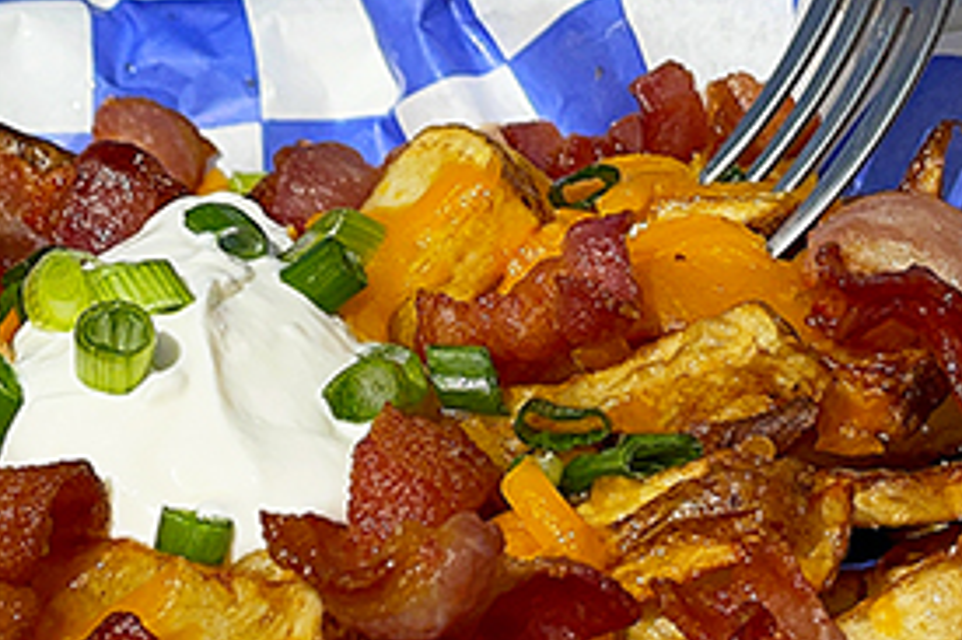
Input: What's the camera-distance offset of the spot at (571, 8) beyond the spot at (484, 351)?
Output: ~12.6 centimetres.
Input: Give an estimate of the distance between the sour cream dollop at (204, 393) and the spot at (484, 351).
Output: ~3.5 centimetres.
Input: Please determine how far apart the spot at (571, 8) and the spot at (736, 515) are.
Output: ~18.0 centimetres.
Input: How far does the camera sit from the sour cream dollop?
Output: ~38.1 centimetres.
